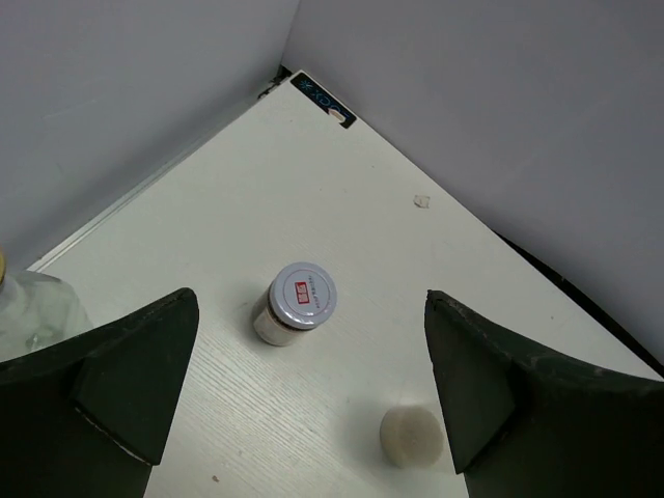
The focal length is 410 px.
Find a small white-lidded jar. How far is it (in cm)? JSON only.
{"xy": [298, 301], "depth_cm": 36.5}
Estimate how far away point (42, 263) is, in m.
0.395
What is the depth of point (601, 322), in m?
0.673
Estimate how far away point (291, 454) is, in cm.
40.2
